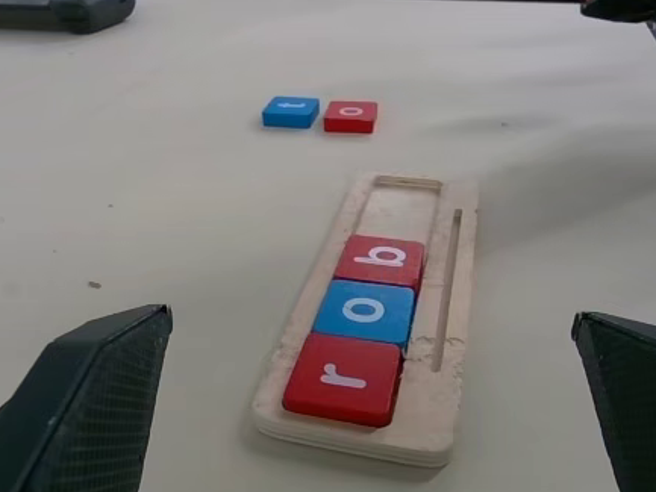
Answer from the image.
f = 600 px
**Question:** What's the depth to the wooden tray at <429, 398> in millimetres? Answer in JSON.
**Answer:** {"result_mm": 184}

**Question:** Who's closer to the camera, pixel <503, 115> or pixel <326, 292>? Answer in JSON.
**Answer:** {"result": "pixel <326, 292>"}

**Question:** How distant is pixel <124, 476> from pixel <467, 197> in millimetres? Answer in JSON.
**Answer:** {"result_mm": 250}

**Question:** Distance of pixel <562, 153> from the lens in millimetres? Answer in JSON.
**Answer:** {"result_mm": 353}

**Question:** camera to pixel <467, 197> distance pls
In millimetres, please. Answer in JSON.
**Answer:** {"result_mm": 302}

**Question:** Say the depth of pixel <382, 103>. In millimetres, please. Answer in JSON.
**Answer:** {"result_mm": 422}

**Question:** Camera-to-pixel <490, 289> range in millimetres? Answer in JSON.
**Answer:** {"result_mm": 250}

**Question:** If I drew a straight line from pixel <503, 115> to the wooden tray at <429, 398>, how long would it be in millimetres? Answer in JSON.
**Answer:** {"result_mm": 272}

